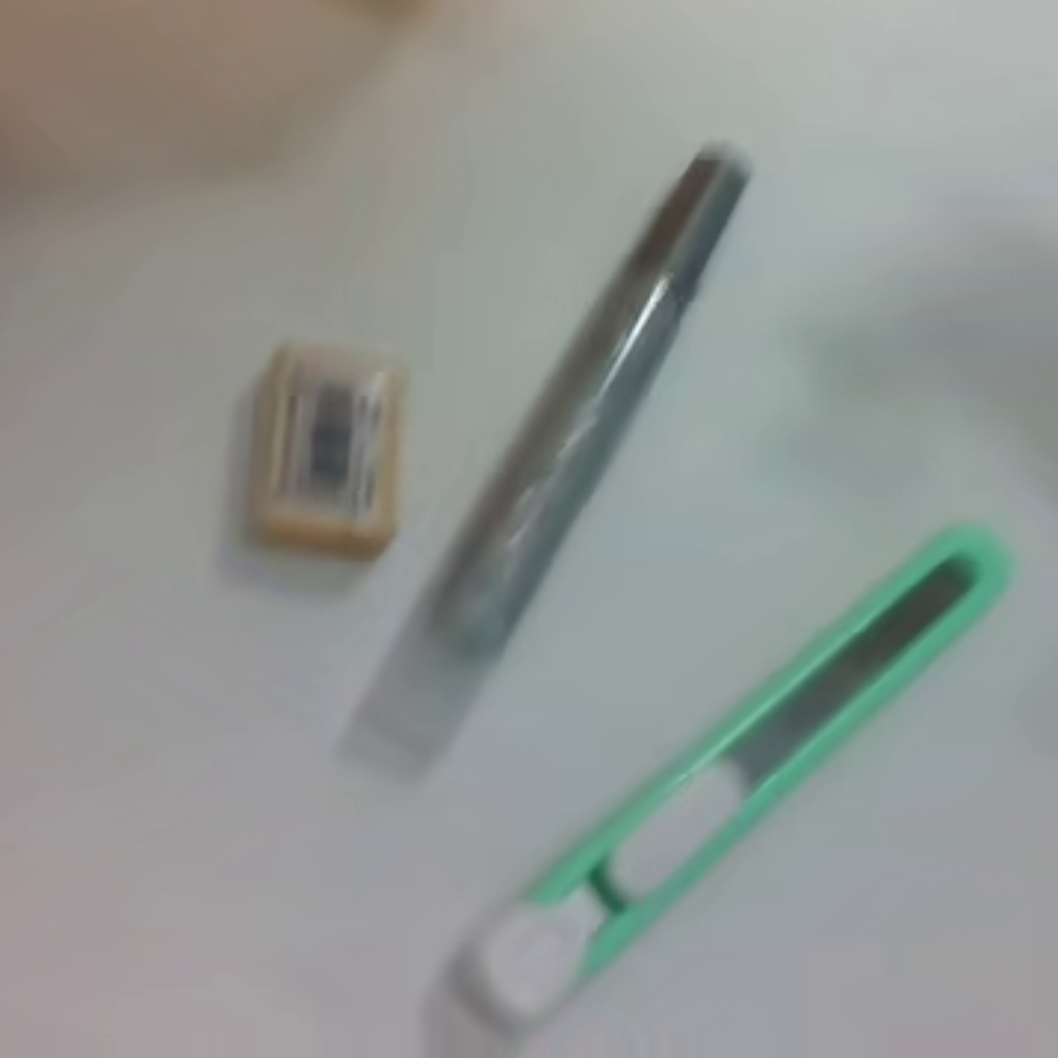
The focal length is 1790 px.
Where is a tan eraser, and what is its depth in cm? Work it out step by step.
Position in the image: (329, 421)
Edge pixels: (321, 552), (332, 351)
Size in pixels = √((332 − 321)² + (552 − 351)²) = 201 px
Actual size ≈ 3.5 cm
Distance = focal length × actual size / size in pixels = 1790 × 3.5 / 201 = 31.2 cm
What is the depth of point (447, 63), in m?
0.353
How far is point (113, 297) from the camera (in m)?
0.310
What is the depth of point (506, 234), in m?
0.339
